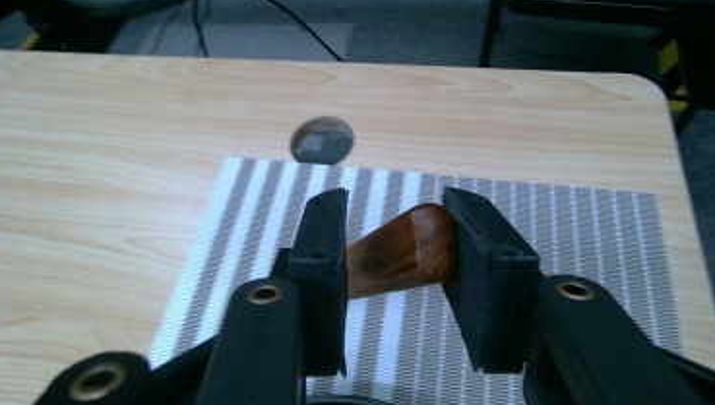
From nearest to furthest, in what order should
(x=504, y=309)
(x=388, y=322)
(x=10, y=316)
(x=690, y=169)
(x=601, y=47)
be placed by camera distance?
(x=504, y=309), (x=388, y=322), (x=10, y=316), (x=690, y=169), (x=601, y=47)

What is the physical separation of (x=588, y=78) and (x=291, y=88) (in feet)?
0.776

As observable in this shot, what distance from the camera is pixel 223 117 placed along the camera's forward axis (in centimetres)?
34.7

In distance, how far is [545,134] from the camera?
0.303 m

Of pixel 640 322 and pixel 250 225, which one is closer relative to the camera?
pixel 640 322

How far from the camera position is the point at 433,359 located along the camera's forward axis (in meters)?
0.240

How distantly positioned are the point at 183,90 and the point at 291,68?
3.85 inches

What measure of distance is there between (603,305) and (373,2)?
4.850 ft

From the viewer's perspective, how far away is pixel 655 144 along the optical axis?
28.8cm

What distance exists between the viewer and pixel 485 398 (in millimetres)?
227

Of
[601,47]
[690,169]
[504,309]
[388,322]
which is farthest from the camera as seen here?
[601,47]

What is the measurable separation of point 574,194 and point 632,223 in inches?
1.49

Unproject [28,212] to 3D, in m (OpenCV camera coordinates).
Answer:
(-0.254, 0.007, 0.325)

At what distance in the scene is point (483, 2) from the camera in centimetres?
131.9

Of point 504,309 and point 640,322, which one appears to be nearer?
point 504,309

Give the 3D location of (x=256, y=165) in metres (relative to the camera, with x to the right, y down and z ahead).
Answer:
(-0.076, -0.028, 0.319)

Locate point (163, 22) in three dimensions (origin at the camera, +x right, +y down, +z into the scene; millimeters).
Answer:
(-679, -633, 1460)

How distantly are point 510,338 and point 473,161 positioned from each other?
0.771 feet

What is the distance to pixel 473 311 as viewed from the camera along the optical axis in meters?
0.081

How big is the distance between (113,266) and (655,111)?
402 millimetres

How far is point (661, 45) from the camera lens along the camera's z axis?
114.9cm

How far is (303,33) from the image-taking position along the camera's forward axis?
1.349 meters

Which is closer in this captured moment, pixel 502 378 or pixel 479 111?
pixel 502 378
